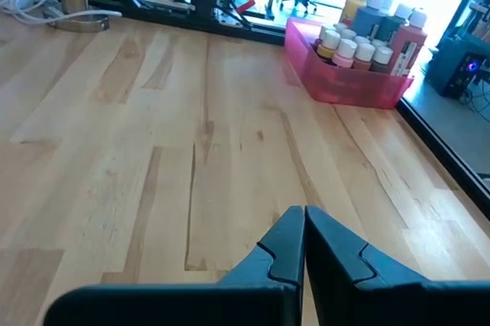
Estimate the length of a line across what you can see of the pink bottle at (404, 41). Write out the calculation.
Real span ≈ 4.8 cm
Opposite edges: (394, 36), (420, 49)
Apparent span = √((420 - 394)² + (49 - 36)²) = 29 px
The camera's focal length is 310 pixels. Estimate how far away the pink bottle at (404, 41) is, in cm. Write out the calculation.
Depth = focal length × real span / apparent span = 310 × 4.8 / 29 = 51.3 cm
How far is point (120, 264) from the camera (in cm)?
23.3
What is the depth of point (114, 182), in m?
0.292
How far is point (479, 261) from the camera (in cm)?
32.5
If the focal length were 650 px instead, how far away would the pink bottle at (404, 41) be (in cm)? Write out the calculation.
Depth = focal length × real span / apparent span = 650 × 4.8 / 29 = 107.6 cm
